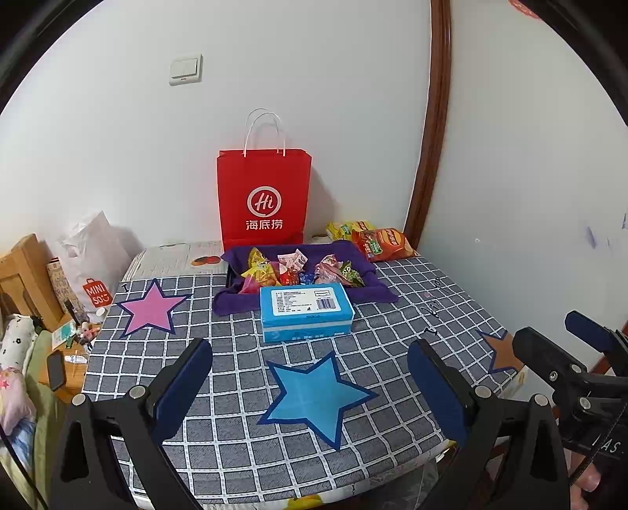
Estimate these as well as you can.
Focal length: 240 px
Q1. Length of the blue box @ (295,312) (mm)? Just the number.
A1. 156

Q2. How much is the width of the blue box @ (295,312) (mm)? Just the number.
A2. 97

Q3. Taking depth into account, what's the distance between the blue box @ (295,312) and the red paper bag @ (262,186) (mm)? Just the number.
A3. 326

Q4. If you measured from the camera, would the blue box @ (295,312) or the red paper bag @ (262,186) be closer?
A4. blue box

